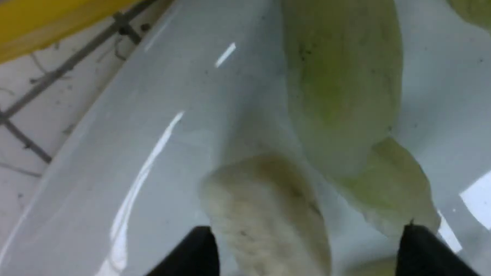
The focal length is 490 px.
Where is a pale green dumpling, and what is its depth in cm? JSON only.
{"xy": [344, 52], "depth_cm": 12.1}
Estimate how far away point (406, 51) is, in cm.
13.7
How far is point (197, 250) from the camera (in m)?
0.100
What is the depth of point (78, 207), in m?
0.148
